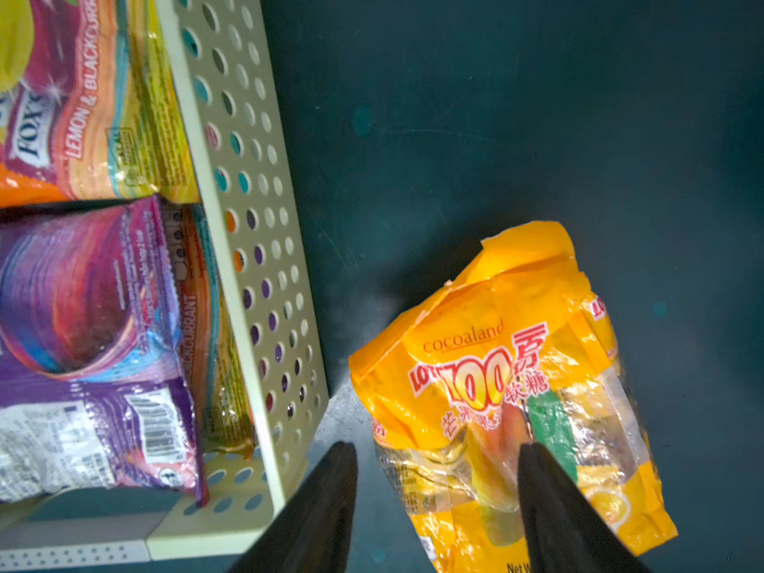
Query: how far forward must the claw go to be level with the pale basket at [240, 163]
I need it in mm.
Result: approximately 78 mm
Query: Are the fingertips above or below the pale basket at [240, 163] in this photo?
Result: below
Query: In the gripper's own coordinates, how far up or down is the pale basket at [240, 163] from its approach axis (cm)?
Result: 6.9 cm up
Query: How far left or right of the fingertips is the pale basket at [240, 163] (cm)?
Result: 8.1 cm left
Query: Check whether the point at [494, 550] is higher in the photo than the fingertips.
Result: no
